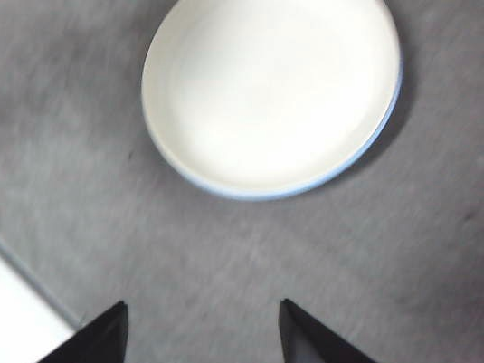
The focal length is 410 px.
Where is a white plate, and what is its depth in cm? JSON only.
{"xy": [271, 90], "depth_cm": 34.4}
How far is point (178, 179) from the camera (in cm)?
36.3
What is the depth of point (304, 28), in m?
0.346
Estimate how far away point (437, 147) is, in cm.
29.4
